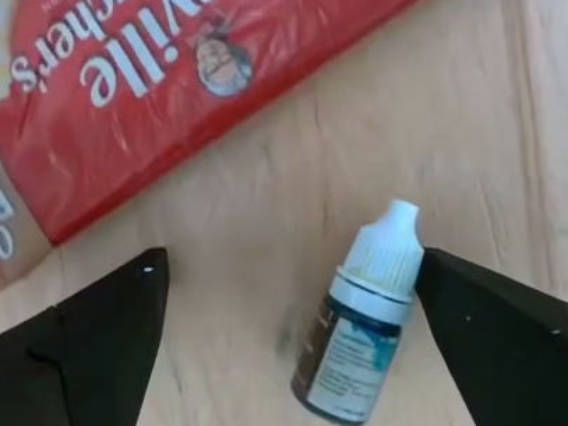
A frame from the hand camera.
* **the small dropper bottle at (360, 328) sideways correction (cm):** right by 1.3
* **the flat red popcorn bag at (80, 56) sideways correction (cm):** left by 4.0
